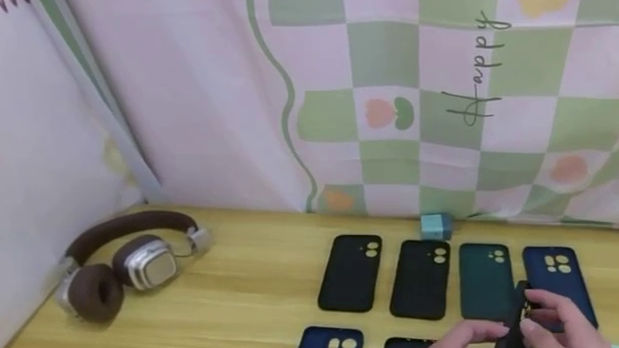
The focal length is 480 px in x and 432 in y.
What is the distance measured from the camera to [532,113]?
55.6 centimetres

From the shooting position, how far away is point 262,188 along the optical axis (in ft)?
2.64

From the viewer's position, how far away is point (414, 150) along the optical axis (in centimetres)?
67.0

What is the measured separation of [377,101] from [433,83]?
3.20 inches

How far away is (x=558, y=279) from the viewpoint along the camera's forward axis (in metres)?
0.61

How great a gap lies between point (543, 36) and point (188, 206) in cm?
62.9

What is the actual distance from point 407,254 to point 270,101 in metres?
0.31

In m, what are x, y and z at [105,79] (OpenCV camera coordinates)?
(-0.263, -0.136, 0.727)

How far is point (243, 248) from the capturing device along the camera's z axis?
0.76 m

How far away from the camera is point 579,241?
2.152ft

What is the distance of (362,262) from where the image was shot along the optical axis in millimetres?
698

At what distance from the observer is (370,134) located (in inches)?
26.24

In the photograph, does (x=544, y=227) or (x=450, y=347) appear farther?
(x=544, y=227)

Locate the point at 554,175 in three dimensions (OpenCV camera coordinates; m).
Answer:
(0.339, -0.001, 0.627)

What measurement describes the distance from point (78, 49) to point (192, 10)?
192 millimetres

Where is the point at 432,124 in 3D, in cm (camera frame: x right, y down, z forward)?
(15.9, -7.3, 62.2)

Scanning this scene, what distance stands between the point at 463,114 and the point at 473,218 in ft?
0.77

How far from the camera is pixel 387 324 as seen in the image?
1.937 ft

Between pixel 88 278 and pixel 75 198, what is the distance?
147mm

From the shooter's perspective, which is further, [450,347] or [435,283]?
[435,283]
